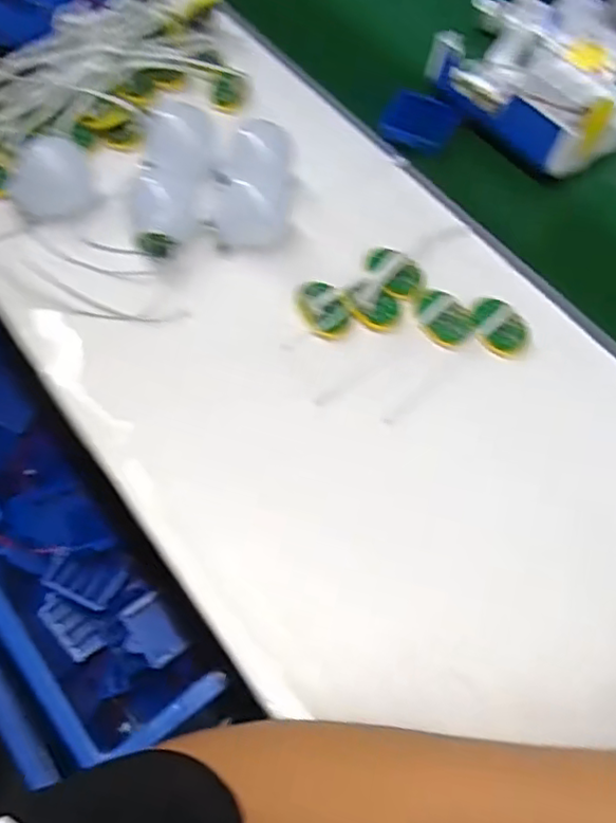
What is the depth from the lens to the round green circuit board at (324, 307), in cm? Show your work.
Edges: (324, 282), (324, 339)
Physical span across the line of sight ≈ 4.5 cm
Span in the image = 339 - 282 = 57 px
Focal length ≈ 640 px
Distance = focal length · physical span / span in the image = 640 · 4.5 / 57 = 50.5 cm
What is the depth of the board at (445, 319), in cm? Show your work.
Edges: (444, 292), (444, 347)
Physical span across the line of sight ≈ 4.4 cm
Span in the image = 347 - 292 = 55 px
Distance = focal length · physical span / span in the image = 640 · 4.4 / 55 = 51.2 cm
